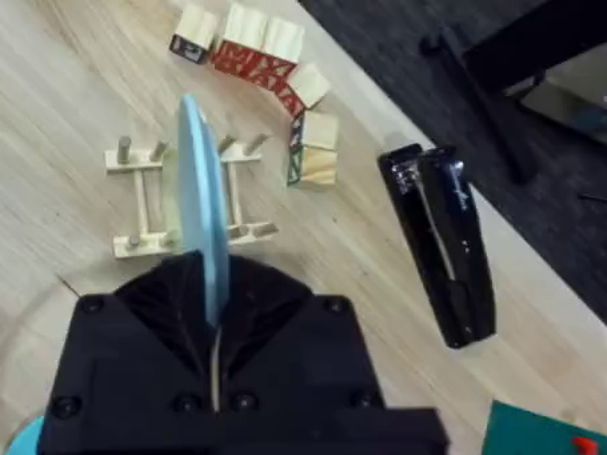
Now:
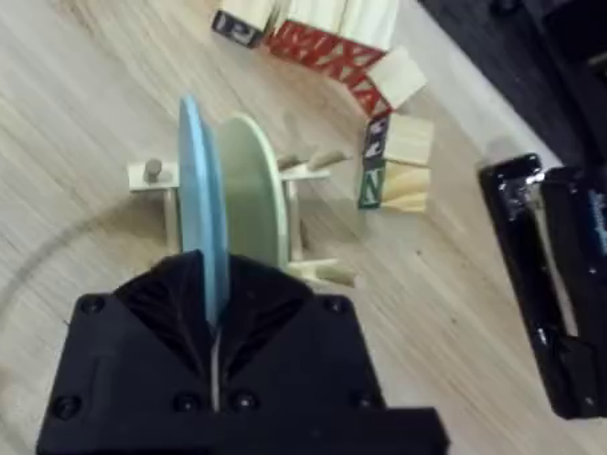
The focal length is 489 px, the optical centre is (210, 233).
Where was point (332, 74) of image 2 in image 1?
[262, 83]
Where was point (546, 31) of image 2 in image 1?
[466, 65]
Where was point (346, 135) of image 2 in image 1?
[275, 130]
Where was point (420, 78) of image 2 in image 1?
[326, 84]
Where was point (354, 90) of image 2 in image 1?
[279, 95]
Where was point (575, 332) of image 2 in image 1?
[453, 277]
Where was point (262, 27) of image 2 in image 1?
[207, 47]
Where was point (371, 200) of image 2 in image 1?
[294, 177]
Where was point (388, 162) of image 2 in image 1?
[305, 147]
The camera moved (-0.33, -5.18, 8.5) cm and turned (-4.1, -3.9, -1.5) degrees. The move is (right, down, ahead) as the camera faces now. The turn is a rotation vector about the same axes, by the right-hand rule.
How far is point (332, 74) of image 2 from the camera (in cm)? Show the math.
Same point in image 1: (262, 83)
Lens distortion: small
Without the rotation = (262, 83) rotated by (4.1, 3.9, 1.5) degrees = (302, 44)
Shift in x = 302 - 332 = -30 px
Pixels from centre = 302 - 210 = 92 px
Depth = (focal length * move right - pixels from centre * move ahead) / shift = (489 * (-0.33) - 92 * 8.5) / (-30) = (-161.37 - 782) / (-30) = -943.37 / (-30) = 31.4 cm
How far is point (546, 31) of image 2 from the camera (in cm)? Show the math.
Same point in image 1: (466, 65)
Lens distortion: small
Without the rotation = (466, 65) rotated by (4.1, 3.9, 1.5) degrees = (523, 25)
Shift in x = 523 - 546 = -23 px
Pixels from centre = 523 - 210 = 313 px
Depth = (focal length * move right - pixels from centre * move ahead) / shift = (489 * (-0.33) - 313 * 8.5) / (-23) = (-161.37 - 2660.5) / (-23) = -2821.87 / (-23) = 122.7 cm
